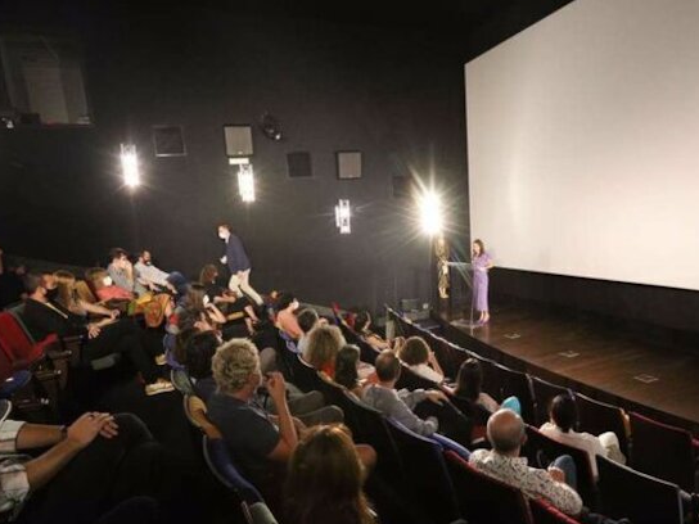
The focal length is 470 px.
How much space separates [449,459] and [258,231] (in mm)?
6646

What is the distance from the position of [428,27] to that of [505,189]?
342 cm

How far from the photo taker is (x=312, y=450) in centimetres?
149

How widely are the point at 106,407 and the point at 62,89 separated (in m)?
5.41

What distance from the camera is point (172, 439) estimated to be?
11.5 feet

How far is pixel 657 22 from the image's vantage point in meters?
5.19

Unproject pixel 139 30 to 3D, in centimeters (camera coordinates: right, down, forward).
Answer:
(-310, -344, 729)

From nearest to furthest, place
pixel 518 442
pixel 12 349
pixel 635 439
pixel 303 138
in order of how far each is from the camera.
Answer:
pixel 518 442, pixel 635 439, pixel 12 349, pixel 303 138

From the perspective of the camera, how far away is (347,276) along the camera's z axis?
874cm

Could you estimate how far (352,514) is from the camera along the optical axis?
1.45 meters

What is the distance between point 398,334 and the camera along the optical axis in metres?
6.03

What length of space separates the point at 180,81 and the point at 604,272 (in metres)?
6.86

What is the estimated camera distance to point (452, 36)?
29.5 feet

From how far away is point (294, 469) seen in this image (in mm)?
1518

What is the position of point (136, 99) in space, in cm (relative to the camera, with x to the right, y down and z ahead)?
(-316, -243, 733)

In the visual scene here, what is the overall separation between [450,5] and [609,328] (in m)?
5.63

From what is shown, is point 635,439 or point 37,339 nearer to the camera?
point 635,439

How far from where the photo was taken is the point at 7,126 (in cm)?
680

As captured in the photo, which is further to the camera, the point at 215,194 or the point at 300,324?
the point at 215,194

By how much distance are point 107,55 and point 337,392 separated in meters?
6.61

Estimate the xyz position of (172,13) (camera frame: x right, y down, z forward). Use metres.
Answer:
(-2.67, -3.78, 7.44)

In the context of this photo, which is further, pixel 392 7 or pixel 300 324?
pixel 392 7

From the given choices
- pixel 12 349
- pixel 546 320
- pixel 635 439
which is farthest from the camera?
pixel 546 320
